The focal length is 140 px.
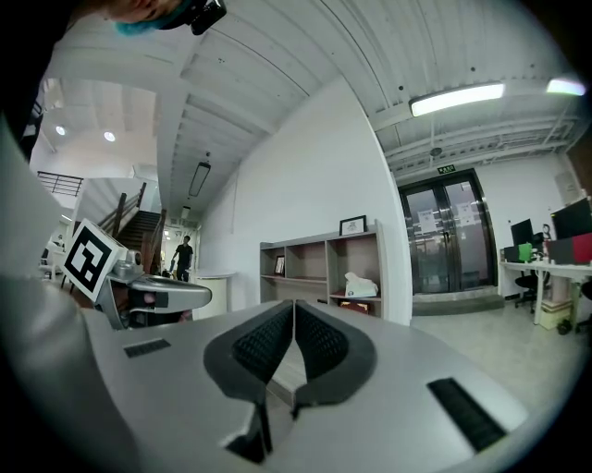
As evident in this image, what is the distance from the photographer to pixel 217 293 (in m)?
1.179

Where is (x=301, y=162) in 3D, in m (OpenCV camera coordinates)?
(0.033, -0.598, 1.090)

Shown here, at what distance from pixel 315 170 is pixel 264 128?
1.063 meters

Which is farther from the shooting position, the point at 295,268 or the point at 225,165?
the point at 225,165

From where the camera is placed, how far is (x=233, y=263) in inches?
69.96

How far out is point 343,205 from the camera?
0.783 metres

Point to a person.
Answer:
(182, 253)

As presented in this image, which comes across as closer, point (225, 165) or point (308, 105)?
point (308, 105)

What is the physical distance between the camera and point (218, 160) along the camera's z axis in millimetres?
2124

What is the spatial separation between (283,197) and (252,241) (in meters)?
0.605

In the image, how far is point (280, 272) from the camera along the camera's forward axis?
1033mm

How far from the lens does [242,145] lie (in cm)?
189.7

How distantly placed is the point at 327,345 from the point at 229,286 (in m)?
2.106

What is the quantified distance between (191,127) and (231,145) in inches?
26.37

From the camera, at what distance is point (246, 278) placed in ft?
4.846

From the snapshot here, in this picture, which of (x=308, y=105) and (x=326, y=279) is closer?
(x=326, y=279)

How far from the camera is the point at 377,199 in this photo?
64.8 centimetres

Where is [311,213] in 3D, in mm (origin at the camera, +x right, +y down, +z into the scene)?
(97, -136, 948)
